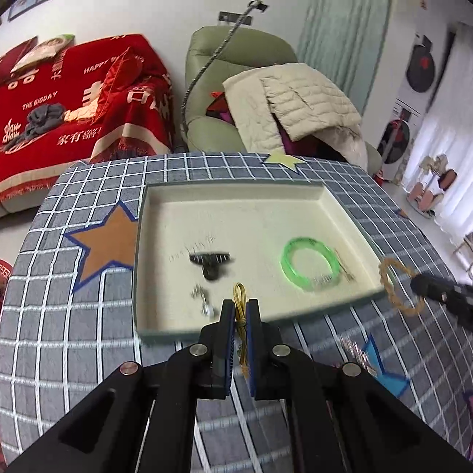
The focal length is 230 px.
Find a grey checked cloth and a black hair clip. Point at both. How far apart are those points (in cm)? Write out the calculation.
Grey checked cloth: pixel (57, 328), depth ≈ 16.2 cm
Black hair clip: pixel (211, 263), depth ≈ 23.3 cm
Difference in the image plane ≈ 17.1 cm
Depth difference = 23.3 - 16.2 = 7.1 cm
Straight-line distance = √(difference in the image plane² + depth difference²) = √(17.1² + 7.1²) = 18.5 cm
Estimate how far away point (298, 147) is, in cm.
67.7
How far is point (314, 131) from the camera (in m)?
0.595
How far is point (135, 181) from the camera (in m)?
0.344
